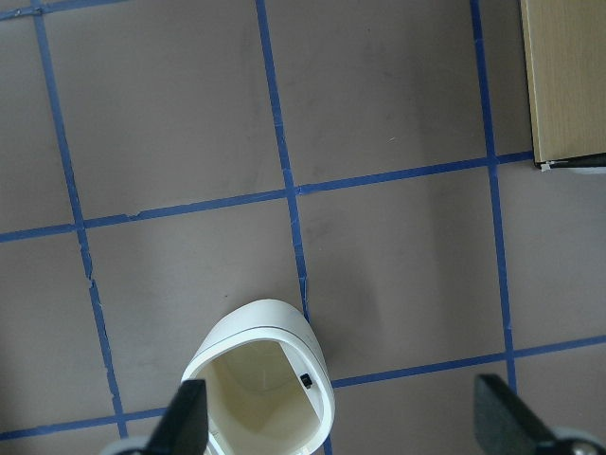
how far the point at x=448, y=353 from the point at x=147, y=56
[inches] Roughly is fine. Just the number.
19
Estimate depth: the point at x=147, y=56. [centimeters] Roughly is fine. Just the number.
48
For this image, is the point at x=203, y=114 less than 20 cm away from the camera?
no
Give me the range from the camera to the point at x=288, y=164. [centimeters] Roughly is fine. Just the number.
50
